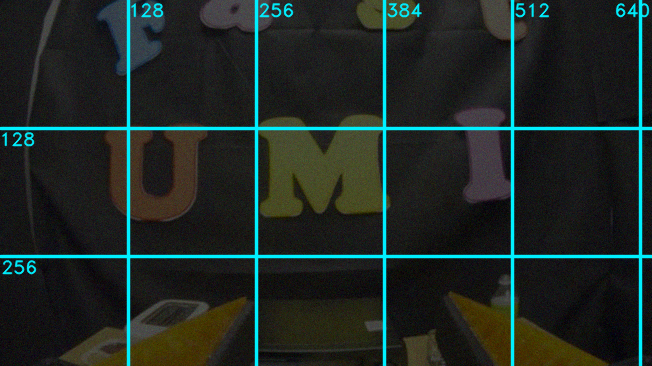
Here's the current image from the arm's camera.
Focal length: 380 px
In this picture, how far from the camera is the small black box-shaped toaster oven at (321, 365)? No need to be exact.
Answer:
It's about 0.48 metres away.
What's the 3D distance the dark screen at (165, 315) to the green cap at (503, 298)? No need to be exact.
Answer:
They're about 0.68 metres apart.
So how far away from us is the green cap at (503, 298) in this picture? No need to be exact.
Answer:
Roughly 0.67 metres.
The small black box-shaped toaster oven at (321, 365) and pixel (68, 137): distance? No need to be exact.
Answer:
Somewhere around 1.04 metres.
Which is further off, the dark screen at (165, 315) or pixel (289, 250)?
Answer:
Pixel (289, 250) is further.
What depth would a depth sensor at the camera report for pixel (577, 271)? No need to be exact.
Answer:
Depth: 0.96 metres.
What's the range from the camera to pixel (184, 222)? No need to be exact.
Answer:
Pixel (184, 222) sits about 0.97 metres away.
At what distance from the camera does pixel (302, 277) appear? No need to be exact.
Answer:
0.96 metres or so.
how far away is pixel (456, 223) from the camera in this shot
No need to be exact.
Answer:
About 0.97 metres from the camera.
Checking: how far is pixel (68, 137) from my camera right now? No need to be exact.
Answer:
Around 0.98 metres.
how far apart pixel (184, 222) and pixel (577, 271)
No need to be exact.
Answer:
That's roughly 1.18 metres.
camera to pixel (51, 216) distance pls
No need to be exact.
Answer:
Estimated at 0.94 metres.
